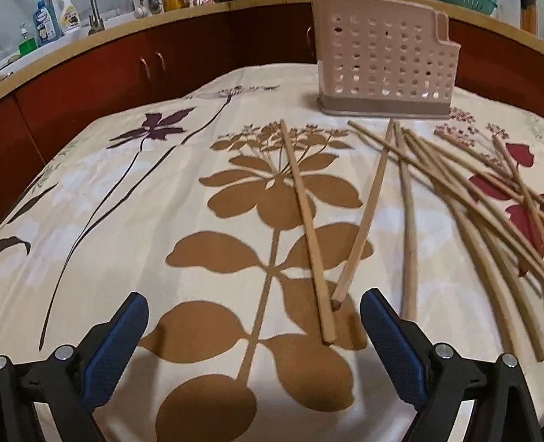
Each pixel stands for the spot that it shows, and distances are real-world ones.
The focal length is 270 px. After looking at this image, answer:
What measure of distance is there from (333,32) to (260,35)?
74.9cm

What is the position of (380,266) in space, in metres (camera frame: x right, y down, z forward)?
(0.064, 0.027, 0.149)

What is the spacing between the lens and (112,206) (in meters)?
0.213

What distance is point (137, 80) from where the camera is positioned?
0.624 m

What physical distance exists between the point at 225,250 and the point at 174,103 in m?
0.333

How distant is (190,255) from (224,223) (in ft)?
0.111

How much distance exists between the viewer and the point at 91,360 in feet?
0.203

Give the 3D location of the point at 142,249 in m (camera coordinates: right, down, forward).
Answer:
(-0.091, 0.020, 0.173)

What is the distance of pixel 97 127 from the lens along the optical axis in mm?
391

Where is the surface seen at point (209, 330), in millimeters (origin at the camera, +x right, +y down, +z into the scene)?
(-32, 58, 131)

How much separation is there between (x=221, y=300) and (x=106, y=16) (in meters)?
1.504

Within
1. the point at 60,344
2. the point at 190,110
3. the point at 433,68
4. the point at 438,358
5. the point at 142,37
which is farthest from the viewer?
the point at 142,37

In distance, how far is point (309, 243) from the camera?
164 millimetres

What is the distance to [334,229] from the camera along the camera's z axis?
17.2cm

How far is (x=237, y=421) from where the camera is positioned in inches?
3.76

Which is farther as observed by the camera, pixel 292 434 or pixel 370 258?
pixel 370 258

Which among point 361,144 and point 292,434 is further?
point 361,144

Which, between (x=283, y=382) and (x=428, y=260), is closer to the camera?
(x=283, y=382)

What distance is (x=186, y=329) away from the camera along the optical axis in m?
0.131

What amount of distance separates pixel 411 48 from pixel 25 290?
0.446 m

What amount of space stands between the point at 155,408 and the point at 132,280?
0.277 feet

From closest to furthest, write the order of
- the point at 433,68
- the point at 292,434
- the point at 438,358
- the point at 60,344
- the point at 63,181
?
the point at 438,358
the point at 292,434
the point at 60,344
the point at 433,68
the point at 63,181

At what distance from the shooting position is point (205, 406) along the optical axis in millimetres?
101
